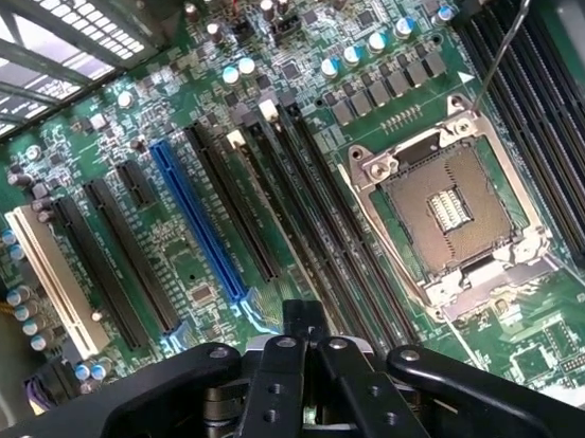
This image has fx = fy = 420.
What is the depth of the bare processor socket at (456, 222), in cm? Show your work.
Actual span ≈ 8.6 cm
Endpoints: (412, 138), (493, 292)
Apparent span = √((493 - 412)² + (292 - 138)²) = 174 px
Depth = focal length × actual span / apparent span = 420 × 8.6 / 174 = 20.8 cm
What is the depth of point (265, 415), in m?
0.077
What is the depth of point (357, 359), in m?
0.103
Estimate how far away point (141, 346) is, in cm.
21.7
